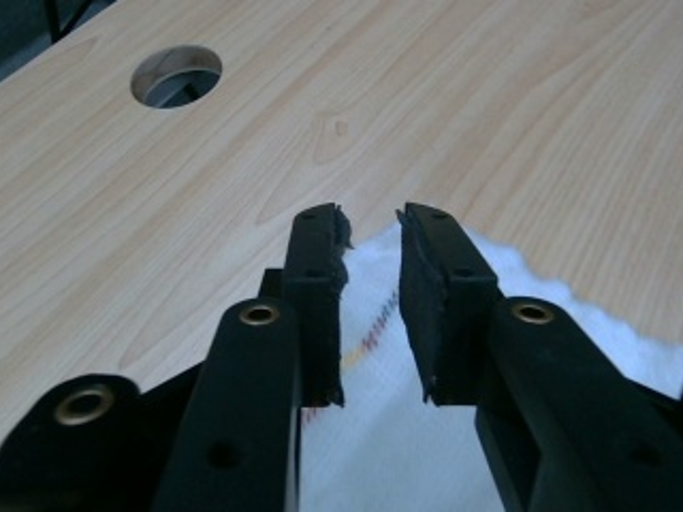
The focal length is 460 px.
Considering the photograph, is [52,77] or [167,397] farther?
[52,77]

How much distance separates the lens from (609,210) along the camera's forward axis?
0.612 ft

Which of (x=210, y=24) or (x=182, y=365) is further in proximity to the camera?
(x=210, y=24)

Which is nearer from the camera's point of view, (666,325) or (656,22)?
(666,325)

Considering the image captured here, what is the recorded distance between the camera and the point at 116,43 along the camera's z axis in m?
0.265

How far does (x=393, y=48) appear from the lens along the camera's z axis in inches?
9.63

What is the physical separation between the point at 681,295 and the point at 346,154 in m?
0.142

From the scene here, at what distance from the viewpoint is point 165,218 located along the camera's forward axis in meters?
0.200

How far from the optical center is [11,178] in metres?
0.219

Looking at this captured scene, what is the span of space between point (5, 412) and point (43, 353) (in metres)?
0.023

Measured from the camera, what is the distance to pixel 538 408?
0.061 meters

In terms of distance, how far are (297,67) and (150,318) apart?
0.148 m

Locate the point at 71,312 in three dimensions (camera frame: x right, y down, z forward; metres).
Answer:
(-0.106, 0.022, 0.181)

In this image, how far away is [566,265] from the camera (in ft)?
0.577

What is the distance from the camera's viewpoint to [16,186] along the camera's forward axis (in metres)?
0.216

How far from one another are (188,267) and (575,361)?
0.507 feet

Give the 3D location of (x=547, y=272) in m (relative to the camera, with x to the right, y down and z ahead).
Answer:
(0.078, 0.006, 0.175)

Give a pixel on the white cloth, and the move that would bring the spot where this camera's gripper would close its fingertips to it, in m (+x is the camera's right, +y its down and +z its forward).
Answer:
[372, 449], offset (0.006, 0.067, 0.041)
